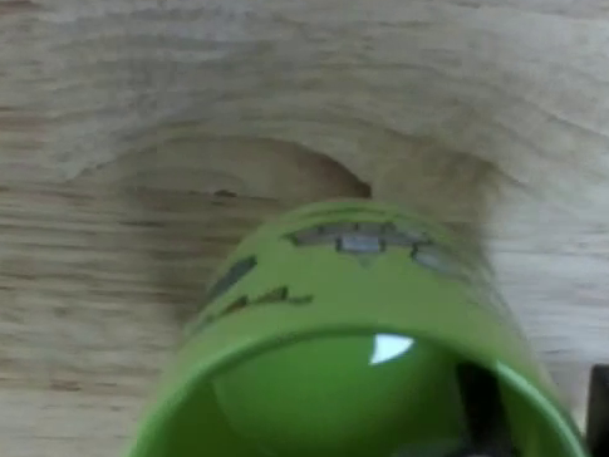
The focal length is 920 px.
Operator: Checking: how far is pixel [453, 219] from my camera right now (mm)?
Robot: The depth is 236 millimetres.
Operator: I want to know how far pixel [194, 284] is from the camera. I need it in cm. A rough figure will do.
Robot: 24 centimetres from the camera.
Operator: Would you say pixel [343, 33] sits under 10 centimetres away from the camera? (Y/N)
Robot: N
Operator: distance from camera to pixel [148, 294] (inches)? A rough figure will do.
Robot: About 10 inches from the camera.
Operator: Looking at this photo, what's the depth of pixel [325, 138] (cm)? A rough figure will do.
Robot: Depth: 23 centimetres.
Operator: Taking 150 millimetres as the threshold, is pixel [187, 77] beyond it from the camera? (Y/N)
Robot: Y
